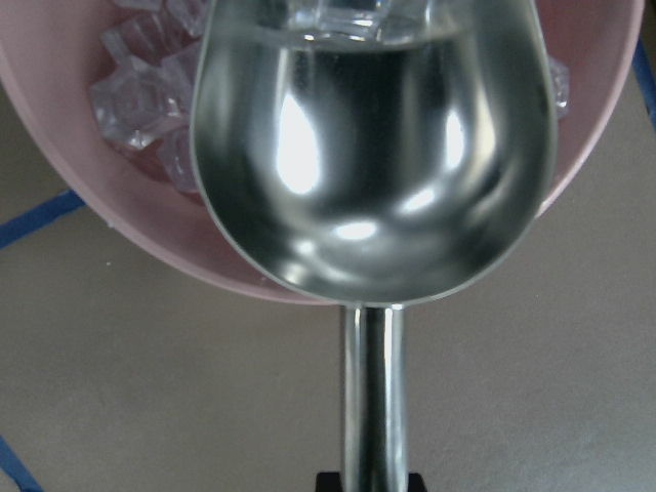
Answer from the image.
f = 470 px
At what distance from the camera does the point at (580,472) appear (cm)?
Around 29.6cm.
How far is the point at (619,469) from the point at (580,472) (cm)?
Close to 2.8cm.
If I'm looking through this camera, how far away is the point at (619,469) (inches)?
The point at (619,469) sits about 11.8in away.
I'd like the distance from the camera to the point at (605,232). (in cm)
27.0cm.
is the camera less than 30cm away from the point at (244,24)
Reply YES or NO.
YES
